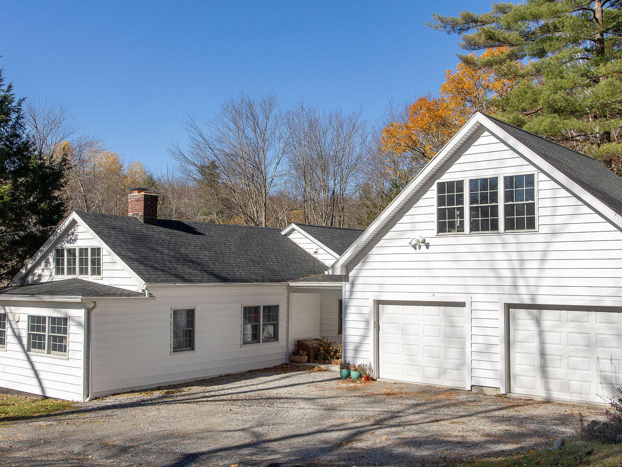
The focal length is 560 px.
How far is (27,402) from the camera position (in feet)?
49.0

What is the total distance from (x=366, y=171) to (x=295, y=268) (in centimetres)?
2361

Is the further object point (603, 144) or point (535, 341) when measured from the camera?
point (603, 144)

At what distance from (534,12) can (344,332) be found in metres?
16.5

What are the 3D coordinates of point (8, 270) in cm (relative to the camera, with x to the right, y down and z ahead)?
(-1252, 154, 2347)

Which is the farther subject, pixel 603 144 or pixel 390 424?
pixel 603 144

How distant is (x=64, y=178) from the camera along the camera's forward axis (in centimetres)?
2852

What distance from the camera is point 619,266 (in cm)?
1171

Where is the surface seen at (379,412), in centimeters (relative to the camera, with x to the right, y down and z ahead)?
(146, 381, 1193)

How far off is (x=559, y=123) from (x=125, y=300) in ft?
58.3

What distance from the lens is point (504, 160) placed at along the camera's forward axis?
43.7 feet

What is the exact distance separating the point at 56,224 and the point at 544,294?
66.6 feet

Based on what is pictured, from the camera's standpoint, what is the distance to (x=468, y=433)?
10025mm

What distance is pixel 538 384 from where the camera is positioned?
41.8ft

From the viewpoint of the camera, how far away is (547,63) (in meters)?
24.3

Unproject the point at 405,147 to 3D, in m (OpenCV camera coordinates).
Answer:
(6.14, -5.53, 36.41)

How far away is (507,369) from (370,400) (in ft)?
10.9

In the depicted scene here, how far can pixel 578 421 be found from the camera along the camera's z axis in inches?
422

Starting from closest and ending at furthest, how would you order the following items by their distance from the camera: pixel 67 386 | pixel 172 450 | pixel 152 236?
pixel 172 450
pixel 67 386
pixel 152 236

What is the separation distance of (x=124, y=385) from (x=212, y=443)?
6.13 metres

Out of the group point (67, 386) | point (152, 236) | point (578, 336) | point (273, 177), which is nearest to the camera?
point (578, 336)

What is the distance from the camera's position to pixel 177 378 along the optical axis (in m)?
16.1
